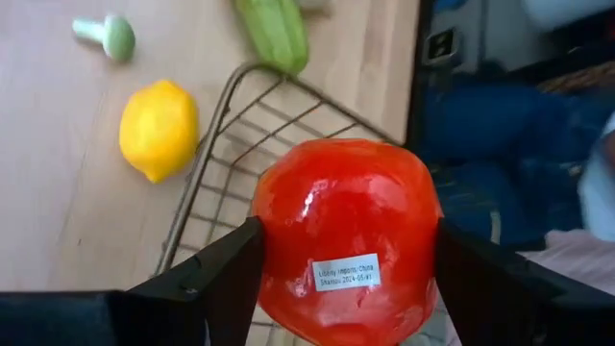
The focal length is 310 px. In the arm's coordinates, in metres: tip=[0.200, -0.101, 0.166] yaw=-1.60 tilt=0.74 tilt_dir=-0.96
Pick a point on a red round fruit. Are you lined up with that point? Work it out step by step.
Red round fruit: pixel (345, 235)
Where the gripper would land, going straight down: (339, 230)
Error right in the image: about -0.006 m
Error up in the image: about 0.000 m
Image right, in the arm's axes = (cos(yaw), sin(yaw)) = (cos(-1.60), sin(-1.60)) = (-0.029, -1.000)
Image up, in the arm's axes = (-sin(yaw), cos(yaw)) = (1.000, -0.029)
Move = error right * image right + error up * image up = -0.006 * (-0.029, -1.000) + 0.000 * (1.000, -0.029) = (0.000, 0.006) m
Target = tip + move = (0.200, -0.101) + (0.000, 0.006) = (0.200, -0.095) m
Length of the move = sqrt(0.000^2 + 0.006^2) = 0.006 m
Lined up (within 0.02 m)? 0.006 < 0.02, so yes
